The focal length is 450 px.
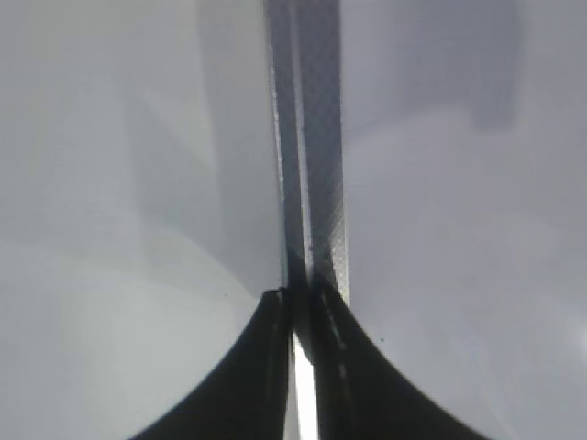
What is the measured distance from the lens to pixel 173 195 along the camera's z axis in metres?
0.121

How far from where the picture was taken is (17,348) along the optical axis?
130 millimetres

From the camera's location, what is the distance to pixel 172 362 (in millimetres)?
135

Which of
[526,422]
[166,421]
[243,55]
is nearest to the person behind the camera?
[166,421]

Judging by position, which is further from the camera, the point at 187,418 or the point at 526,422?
the point at 526,422

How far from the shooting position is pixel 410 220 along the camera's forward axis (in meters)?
0.127

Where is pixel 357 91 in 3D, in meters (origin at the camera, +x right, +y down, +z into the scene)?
(0.016, -0.029, 0.115)

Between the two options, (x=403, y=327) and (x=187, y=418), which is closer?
(x=187, y=418)

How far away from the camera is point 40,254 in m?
0.123

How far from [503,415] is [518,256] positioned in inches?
2.18

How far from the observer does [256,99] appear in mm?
111

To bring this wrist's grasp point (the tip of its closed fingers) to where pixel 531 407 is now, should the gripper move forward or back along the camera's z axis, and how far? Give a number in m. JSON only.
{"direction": "forward", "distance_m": 0.029}

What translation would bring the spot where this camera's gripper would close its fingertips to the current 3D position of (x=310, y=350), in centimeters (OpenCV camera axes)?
(0.2, 0.4, 0.3)

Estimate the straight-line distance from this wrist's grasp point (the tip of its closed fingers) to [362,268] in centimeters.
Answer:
2.5

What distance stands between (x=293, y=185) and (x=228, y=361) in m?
0.047

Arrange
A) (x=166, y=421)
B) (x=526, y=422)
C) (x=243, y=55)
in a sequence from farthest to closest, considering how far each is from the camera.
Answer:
(x=526, y=422) > (x=243, y=55) > (x=166, y=421)

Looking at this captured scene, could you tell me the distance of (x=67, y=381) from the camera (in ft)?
0.441

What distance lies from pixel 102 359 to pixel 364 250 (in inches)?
3.26

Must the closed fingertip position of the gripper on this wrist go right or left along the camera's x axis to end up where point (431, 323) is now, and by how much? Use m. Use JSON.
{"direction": "right", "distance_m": 0.039}

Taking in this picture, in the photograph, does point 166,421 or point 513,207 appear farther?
point 513,207

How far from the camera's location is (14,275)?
124mm

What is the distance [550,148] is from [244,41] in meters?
0.086

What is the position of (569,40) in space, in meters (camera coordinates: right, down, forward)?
(0.069, -0.041, 0.114)

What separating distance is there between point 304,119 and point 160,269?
5.8 cm

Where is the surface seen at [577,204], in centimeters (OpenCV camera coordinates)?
(8.0, 0.0, 12.8)

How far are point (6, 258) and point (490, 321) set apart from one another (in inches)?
5.50

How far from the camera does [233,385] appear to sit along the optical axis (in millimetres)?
75
